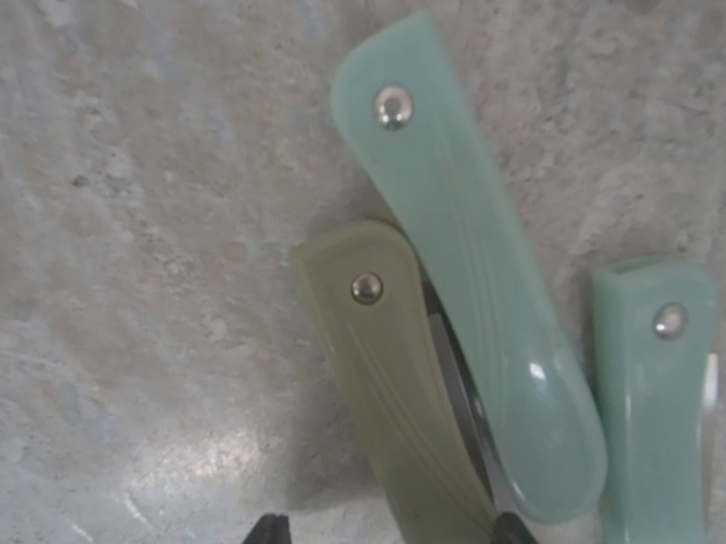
from the fingertips, is the teal knife at column 403, row 113 under 10 centimetres away

yes

